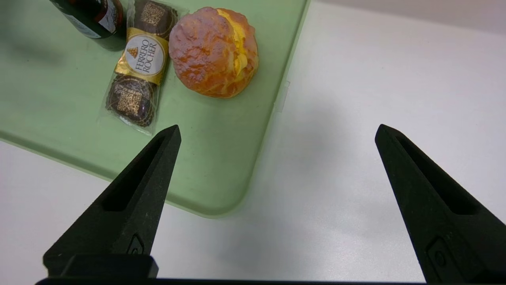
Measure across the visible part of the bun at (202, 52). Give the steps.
Real span ≈ 7.4 cm
Edges: (168, 52), (258, 52)
Span in pixels = 258 - 168 = 90 px
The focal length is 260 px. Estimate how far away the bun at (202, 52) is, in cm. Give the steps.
Depth = focal length · real span / span in pixels = 260 · 7.4 / 90 = 21.4 cm
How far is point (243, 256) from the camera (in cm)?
22.6
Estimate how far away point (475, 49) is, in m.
0.222
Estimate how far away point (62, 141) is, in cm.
26.6
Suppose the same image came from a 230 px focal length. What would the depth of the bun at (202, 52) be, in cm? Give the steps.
Depth = focal length · real span / span in pixels = 230 · 7.4 / 90 = 18.9 cm
